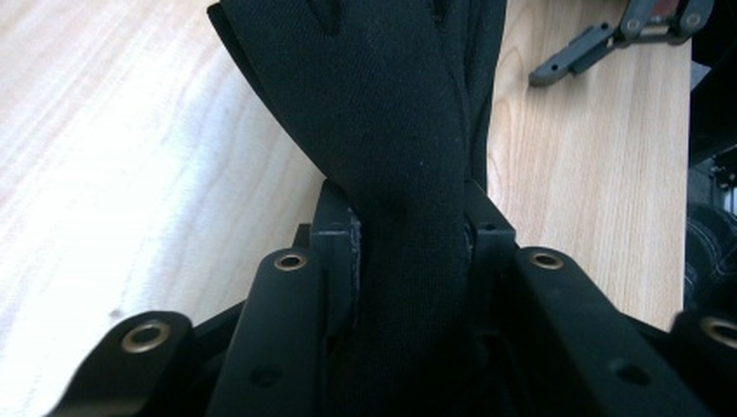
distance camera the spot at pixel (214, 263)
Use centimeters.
Maybe 14.8 cm.

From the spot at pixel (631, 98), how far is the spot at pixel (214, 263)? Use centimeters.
The distance is about 25.1 cm.

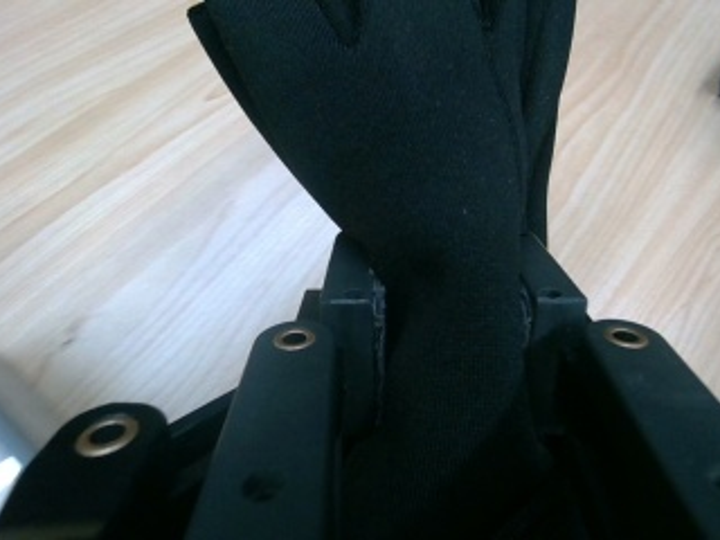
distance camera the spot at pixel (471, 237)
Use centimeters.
Maybe 8.3 cm.

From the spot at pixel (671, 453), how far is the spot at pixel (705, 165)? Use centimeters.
The distance is about 34.2 cm.

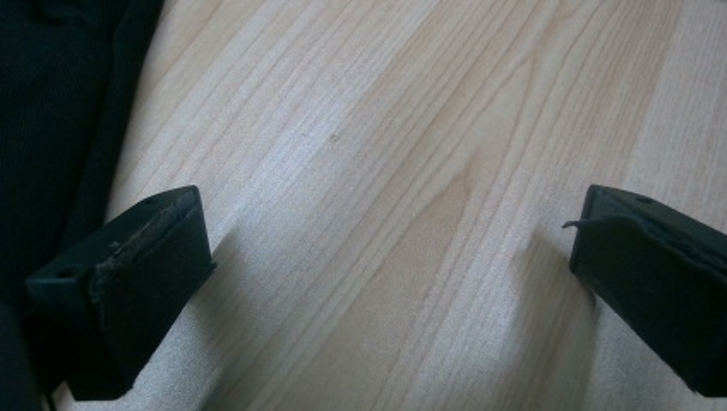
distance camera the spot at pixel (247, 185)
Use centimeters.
Maybe 10.4 cm.

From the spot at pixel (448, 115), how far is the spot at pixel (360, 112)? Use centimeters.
The distance is about 2.7 cm.

